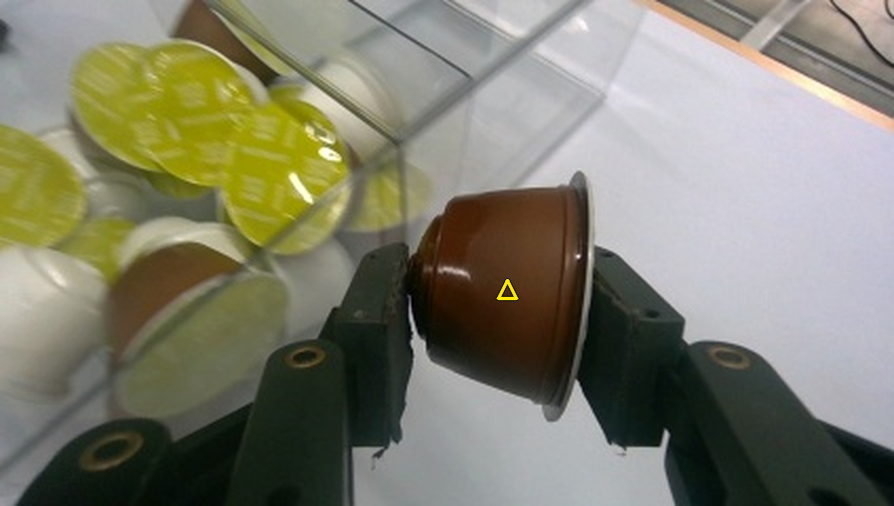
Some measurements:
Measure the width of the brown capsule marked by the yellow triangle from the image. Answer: 35 mm
